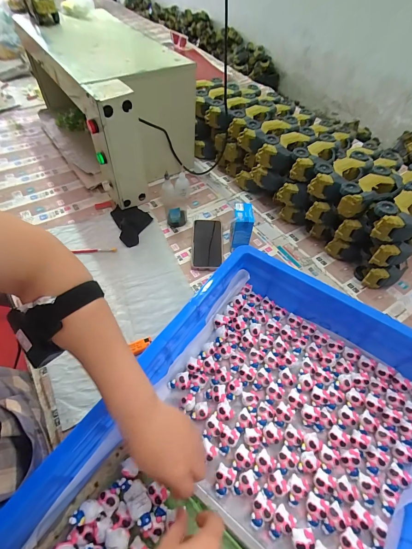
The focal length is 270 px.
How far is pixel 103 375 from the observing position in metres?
0.288

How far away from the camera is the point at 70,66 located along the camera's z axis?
691 millimetres

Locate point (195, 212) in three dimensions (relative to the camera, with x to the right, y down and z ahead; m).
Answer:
(-0.030, -0.173, 0.764)

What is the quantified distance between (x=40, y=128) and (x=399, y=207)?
1.128 m

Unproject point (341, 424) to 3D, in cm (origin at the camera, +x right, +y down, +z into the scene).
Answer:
(20.3, 22.5, 41.2)

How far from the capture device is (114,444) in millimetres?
370

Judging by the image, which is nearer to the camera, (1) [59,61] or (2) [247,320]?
(2) [247,320]

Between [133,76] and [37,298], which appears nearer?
[37,298]

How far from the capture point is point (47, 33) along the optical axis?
0.768m

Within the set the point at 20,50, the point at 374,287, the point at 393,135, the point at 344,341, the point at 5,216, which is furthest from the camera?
the point at 393,135

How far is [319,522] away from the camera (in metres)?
0.343

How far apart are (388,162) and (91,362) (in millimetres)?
858

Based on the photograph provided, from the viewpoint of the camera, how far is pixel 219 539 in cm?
27.3

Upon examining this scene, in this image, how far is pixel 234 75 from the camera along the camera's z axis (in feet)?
4.364

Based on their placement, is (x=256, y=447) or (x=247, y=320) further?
(x=247, y=320)

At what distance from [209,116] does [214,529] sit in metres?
0.889

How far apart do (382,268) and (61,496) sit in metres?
0.669

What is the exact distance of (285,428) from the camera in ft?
1.338

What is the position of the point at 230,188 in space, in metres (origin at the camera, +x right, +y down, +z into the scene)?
(0.074, -0.264, 0.838)

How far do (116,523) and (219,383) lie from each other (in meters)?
0.211

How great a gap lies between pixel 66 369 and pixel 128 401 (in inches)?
10.76

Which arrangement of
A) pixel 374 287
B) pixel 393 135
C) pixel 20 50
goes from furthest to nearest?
pixel 393 135 → pixel 20 50 → pixel 374 287

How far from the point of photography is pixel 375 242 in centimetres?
56.4
